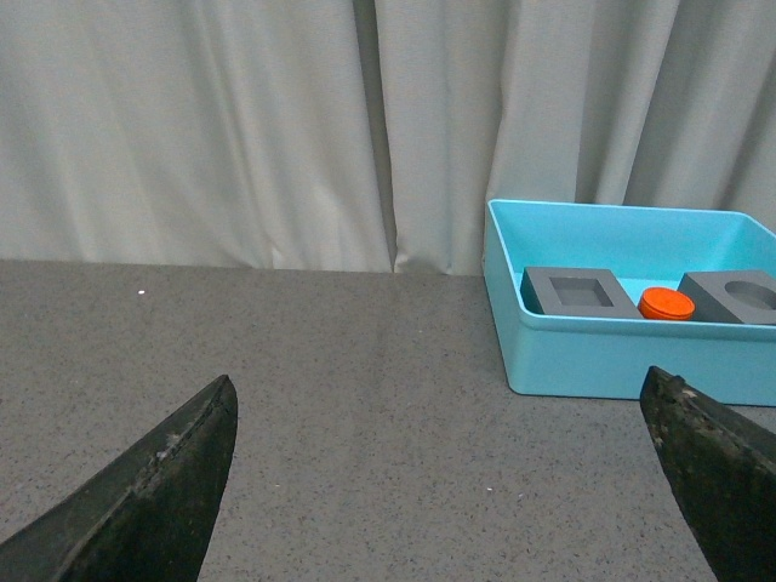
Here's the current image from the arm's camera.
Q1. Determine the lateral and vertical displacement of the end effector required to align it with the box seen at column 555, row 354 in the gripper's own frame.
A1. Right: 0.140 m and down: 0.191 m.

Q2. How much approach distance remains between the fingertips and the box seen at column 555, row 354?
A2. 0.268 m.

